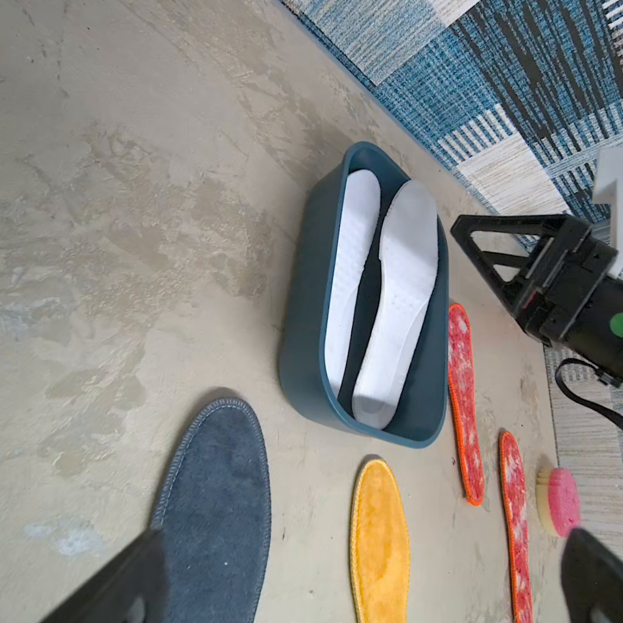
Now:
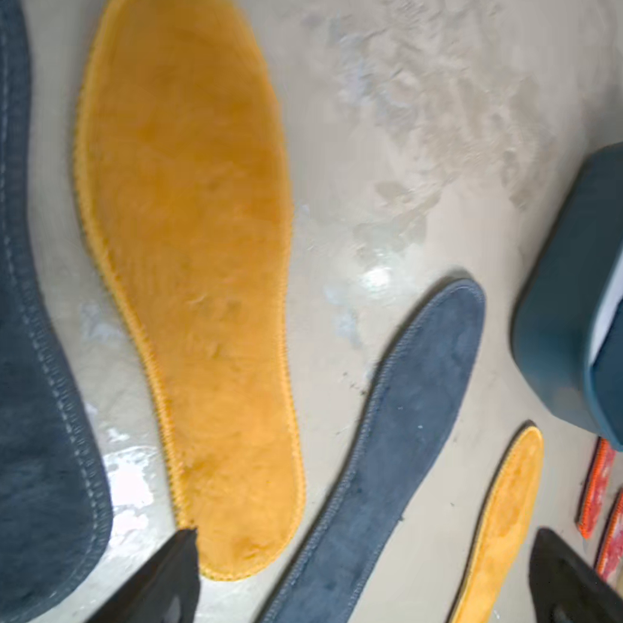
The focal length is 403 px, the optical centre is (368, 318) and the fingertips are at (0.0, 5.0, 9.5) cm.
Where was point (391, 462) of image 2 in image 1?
[204, 621]
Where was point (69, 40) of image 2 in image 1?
out of view
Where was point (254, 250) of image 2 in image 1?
out of view
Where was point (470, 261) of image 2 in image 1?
[216, 377]
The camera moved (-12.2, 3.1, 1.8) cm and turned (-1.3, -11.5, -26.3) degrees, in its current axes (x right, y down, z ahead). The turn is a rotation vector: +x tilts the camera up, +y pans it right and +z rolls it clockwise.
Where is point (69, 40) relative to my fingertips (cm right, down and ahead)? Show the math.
Match in image 1: out of view, so can't triangulate
Depth by eye ~ 13.0 cm
Right of the camera ~ -9.7 cm
Down from the camera ~ -8.4 cm
From the fingertips = (right, down, depth) - fingertips = (-9.7, -8.4, 13.0) - (0.0, 5.0, 9.5) = (-9.7, -13.4, 3.5) cm
Would the fingertips close on that exact spot? no
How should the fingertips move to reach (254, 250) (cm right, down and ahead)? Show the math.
Match in image 1: out of view, so can't triangulate
Depth by eye ~ 17.2 cm
Right of the camera ~ -4.8 cm
Down from the camera ~ -2.7 cm
From the fingertips = (right, down, depth) - fingertips = (-4.8, -2.7, 17.2) - (0.0, 5.0, 9.5) = (-4.8, -7.7, 7.7) cm
Would the fingertips close on that exact spot? no
